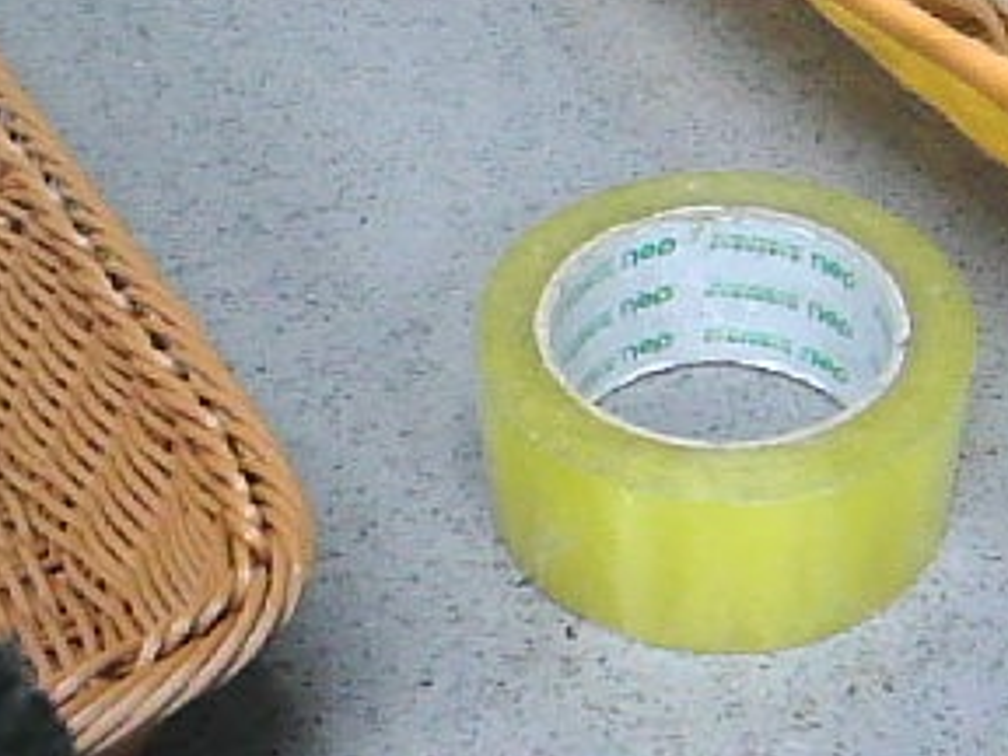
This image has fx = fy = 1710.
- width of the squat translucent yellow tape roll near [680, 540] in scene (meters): 0.10
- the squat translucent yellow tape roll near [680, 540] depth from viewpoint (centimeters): 35
